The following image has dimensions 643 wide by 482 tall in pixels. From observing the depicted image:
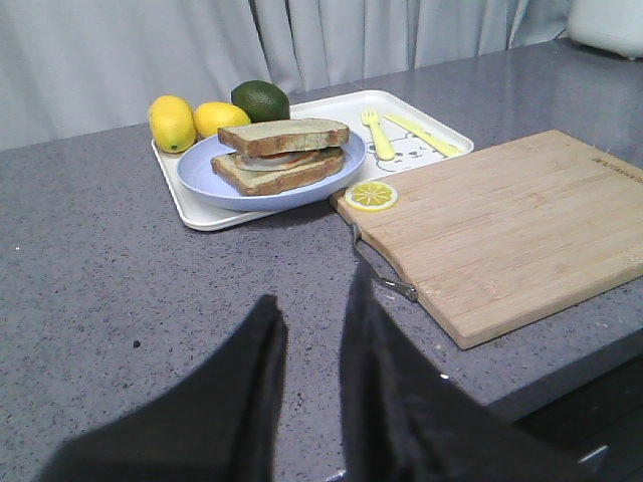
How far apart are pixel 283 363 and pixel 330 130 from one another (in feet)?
1.515

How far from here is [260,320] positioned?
0.102 meters

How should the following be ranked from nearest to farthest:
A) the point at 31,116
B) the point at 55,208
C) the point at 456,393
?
the point at 456,393 → the point at 55,208 → the point at 31,116

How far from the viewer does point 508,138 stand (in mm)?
674

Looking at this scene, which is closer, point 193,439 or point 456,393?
point 193,439

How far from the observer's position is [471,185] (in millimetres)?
543

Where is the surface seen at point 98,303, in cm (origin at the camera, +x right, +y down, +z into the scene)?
(-19.8, 7.5, 43.9)

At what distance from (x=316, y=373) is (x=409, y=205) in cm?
21.8

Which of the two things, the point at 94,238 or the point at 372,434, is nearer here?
the point at 372,434

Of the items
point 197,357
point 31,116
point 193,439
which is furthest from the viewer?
point 31,116

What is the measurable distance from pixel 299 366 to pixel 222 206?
0.208 meters

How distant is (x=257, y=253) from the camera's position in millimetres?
488

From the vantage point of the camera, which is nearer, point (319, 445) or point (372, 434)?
point (372, 434)

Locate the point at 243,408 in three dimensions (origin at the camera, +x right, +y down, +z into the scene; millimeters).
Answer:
(-11, 27, 69)

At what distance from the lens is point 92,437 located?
0.203ft

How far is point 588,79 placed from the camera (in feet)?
2.762

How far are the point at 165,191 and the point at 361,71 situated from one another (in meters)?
0.468

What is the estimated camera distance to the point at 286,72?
2.745 feet

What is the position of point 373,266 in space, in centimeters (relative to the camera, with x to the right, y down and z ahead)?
(4.6, 4.3, 44.6)

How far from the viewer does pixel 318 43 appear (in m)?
0.839

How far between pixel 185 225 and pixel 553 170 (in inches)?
16.34

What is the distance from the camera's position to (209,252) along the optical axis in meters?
0.493

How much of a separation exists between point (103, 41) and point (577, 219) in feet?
2.123
